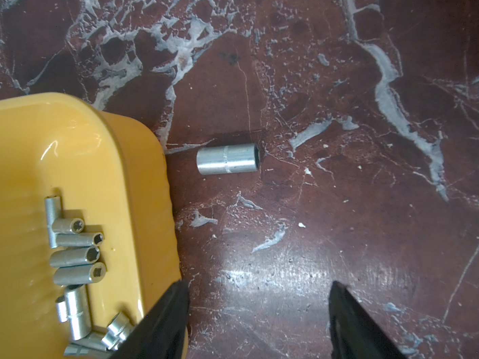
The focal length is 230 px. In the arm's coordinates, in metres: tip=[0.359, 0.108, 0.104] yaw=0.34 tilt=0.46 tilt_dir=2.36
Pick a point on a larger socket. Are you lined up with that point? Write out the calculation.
Larger socket: at (228, 158)
Going straight down, the gripper lands at: (280, 223)
Error right in the picture: about -0.035 m
Error up in the picture: about 0.050 m
Picture right, in the arm's axes = (cos(yaw), sin(yaw)) = (cos(0.34), sin(0.34)) = (0.943, 0.333)
Picture up, in the arm's axes = (-sin(yaw), cos(yaw)) = (-0.333, 0.943)
Move = error right * picture right + error up * picture up = -0.035 * (0.943, 0.333) + 0.050 * (-0.333, 0.943) = (-0.050, 0.035) m
Goal = tip + move = (0.359, 0.108) + (-0.050, 0.035) = (0.309, 0.143) m
Length of the move = sqrt((-0.050)^2 + 0.035^2) = 0.061 m
Lined up (within 0.02 m)? 0.061 >= 0.02, so no
